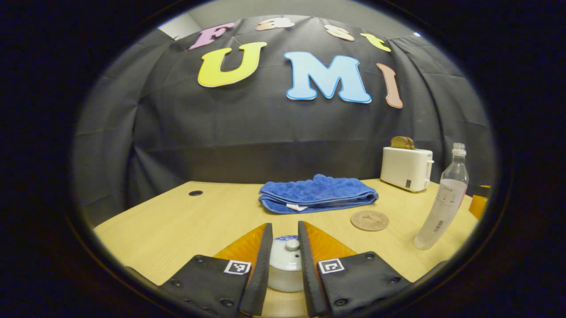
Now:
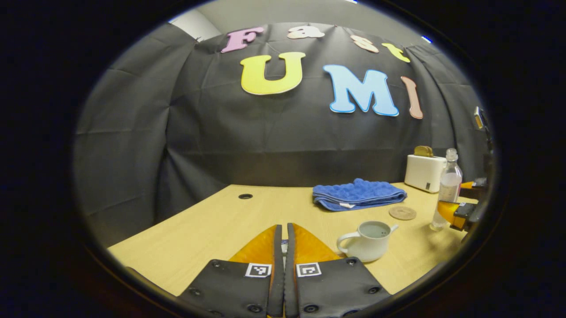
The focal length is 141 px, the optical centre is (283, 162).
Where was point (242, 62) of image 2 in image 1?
[204, 56]
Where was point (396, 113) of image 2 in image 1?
[368, 100]
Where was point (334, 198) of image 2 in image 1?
[280, 197]
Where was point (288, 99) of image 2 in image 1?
[242, 89]
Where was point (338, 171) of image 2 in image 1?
[296, 165]
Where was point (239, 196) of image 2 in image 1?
[190, 193]
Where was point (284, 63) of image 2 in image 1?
[243, 53]
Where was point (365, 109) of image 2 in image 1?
[329, 96]
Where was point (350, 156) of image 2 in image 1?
[311, 148]
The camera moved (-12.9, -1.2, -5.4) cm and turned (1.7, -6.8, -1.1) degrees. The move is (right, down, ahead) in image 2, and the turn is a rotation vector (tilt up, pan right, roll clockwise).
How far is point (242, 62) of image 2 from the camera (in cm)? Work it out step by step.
Match in image 1: (204, 56)
Lens distortion: too large to triangulate
Estimated depth ≈ 57.4 cm
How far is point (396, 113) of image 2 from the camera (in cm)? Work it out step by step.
Match in image 1: (368, 100)
Lens distortion: too large to triangulate
Estimated depth ≈ 51.2 cm
